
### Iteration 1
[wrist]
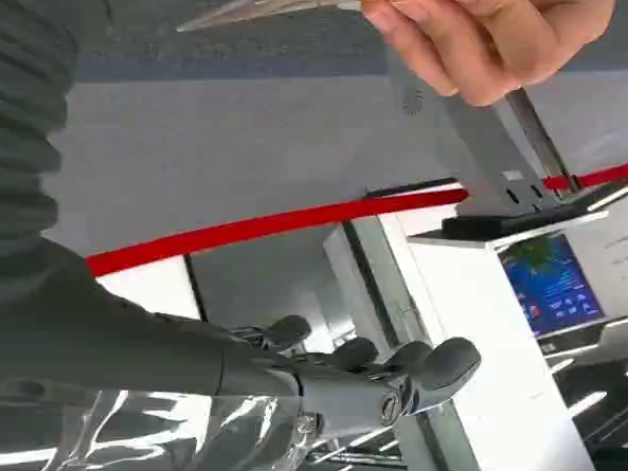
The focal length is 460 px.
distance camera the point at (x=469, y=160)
47.0 in
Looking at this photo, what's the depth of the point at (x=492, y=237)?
42.3 in

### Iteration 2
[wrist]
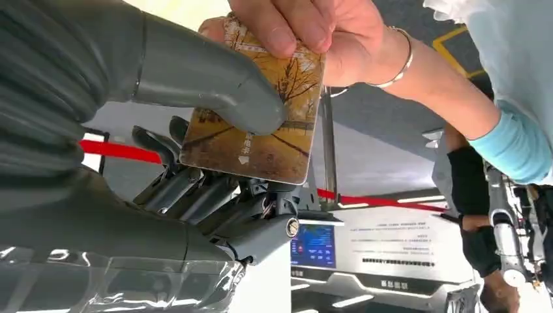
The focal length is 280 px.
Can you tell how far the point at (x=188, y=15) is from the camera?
18.3 in

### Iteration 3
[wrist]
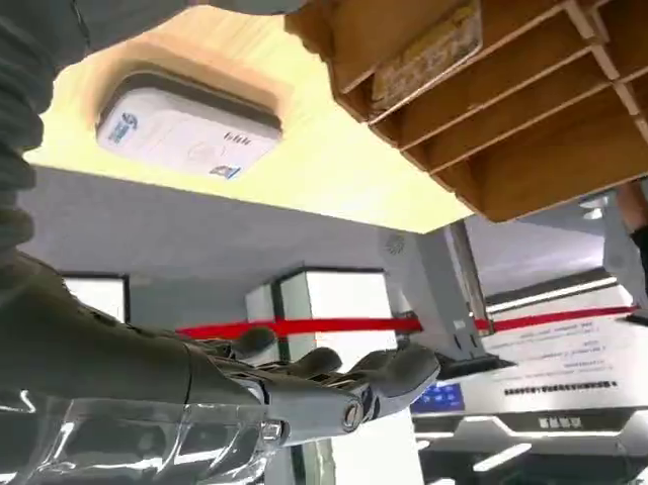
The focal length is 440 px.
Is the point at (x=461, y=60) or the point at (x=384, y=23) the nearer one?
The point at (x=461, y=60)
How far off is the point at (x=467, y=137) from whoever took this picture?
10.1 in
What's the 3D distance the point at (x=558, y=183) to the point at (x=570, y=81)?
2.8 in

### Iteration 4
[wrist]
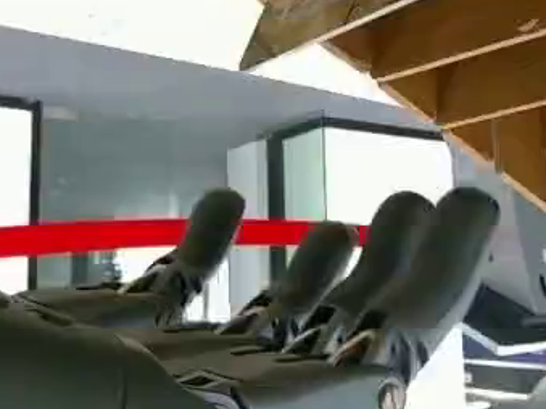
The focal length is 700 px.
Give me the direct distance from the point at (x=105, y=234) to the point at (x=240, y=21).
32.1 in
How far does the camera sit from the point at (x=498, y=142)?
8.5 in
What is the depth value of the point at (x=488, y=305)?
57.1 in

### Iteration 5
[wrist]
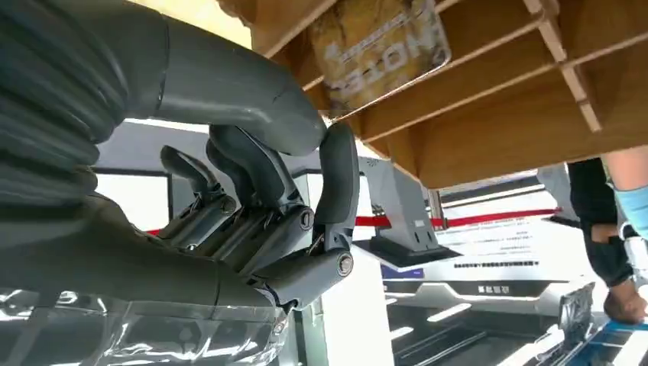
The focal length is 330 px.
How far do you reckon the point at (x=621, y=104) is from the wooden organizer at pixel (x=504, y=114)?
2.1 in
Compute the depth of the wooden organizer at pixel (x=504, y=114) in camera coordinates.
7.9 in
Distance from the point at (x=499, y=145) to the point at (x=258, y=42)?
6.0 in
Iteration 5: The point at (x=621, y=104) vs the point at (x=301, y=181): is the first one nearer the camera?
Yes
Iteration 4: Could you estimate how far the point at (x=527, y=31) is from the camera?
5.9 in
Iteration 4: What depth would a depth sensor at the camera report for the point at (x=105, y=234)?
45.5 in
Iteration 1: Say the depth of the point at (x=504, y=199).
44.9 in
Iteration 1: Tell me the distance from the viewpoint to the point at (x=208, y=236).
41.5 in
